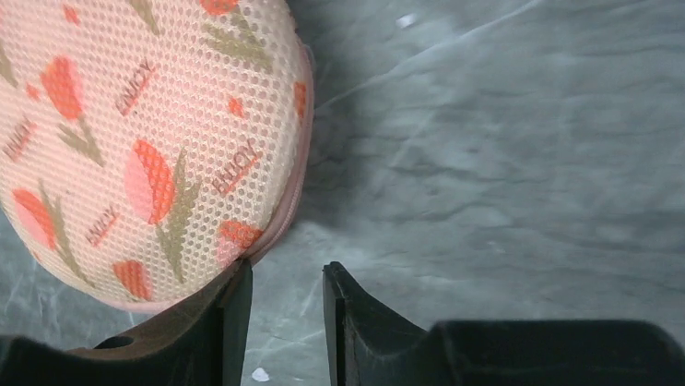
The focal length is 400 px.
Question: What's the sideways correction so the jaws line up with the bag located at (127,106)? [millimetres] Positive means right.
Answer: -58

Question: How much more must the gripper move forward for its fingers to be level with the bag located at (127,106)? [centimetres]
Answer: 4.2

